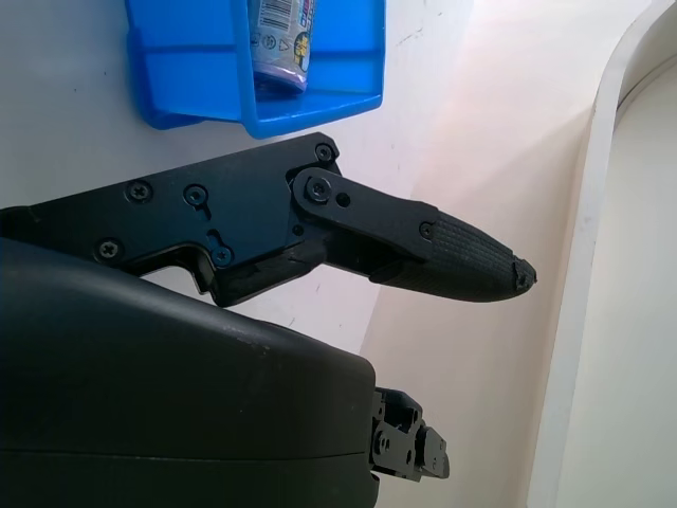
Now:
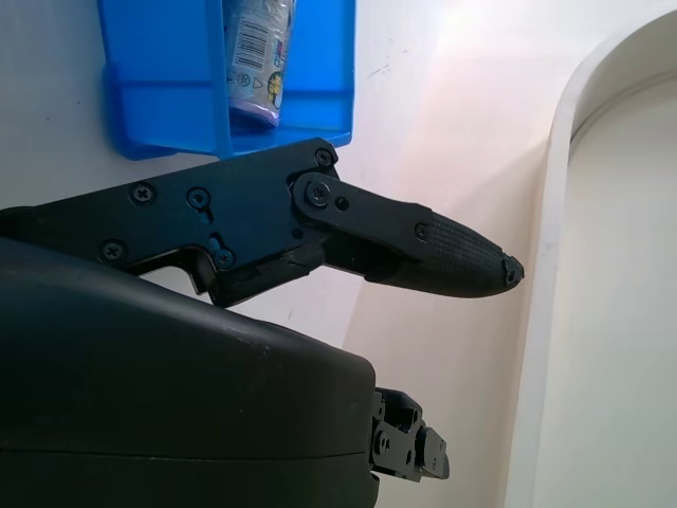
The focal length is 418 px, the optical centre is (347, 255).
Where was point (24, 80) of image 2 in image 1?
[50, 48]
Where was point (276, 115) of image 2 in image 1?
[303, 79]
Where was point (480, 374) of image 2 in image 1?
[510, 350]
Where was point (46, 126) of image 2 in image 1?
[73, 95]
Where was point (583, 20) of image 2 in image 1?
out of view
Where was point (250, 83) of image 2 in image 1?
[276, 45]
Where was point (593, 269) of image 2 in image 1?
[636, 245]
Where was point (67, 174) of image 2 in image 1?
[95, 143]
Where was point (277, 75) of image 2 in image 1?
[304, 36]
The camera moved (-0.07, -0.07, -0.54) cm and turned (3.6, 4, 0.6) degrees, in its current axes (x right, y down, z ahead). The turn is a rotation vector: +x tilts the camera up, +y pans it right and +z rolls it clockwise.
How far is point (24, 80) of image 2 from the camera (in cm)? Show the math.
In image 1: (50, 48)
Lens distortion: small
Corrected for the turn = (50, 48) rotated by (-3.6, -4, -0.6) degrees = (11, 73)
Shift in x = 11 - 24 = -13 px
Pixels from centre = 11 - 347 = -336 px
Depth = (focal length * move right - pixels from centre * move ahead) / shift = (418 * (-0.07) - (-336) * (-0.54)) / (-13) = (-29.26 - 181.44) / (-13) = -210.7 / (-13) = 16.2 cm
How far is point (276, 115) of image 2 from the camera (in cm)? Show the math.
In image 1: (303, 79)
Lens distortion: small
Corrected for the turn = (303, 79) rotated by (-3.6, -4, -0.6) degrees = (273, 108)
Shift in y = 108 - 115 = -7 px, too small to triangulate
Estimated depth ~ 20.1 cm
